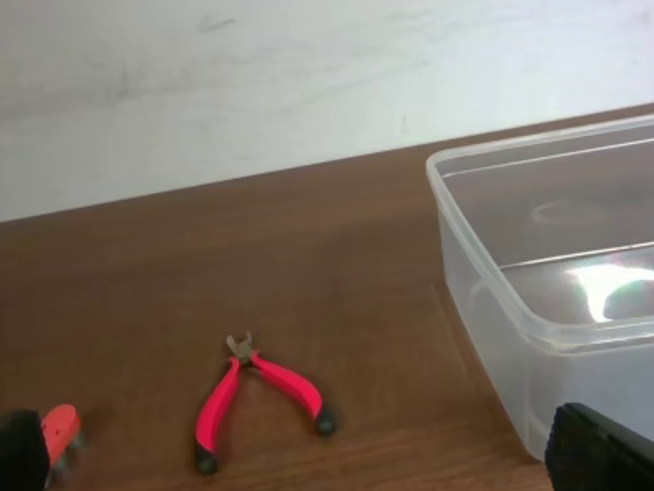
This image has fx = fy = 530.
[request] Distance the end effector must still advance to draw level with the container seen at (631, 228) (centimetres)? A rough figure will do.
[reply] About 28 cm.
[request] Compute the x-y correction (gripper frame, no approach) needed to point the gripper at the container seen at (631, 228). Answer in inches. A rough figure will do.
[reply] Go 10 in right and 3 in down.
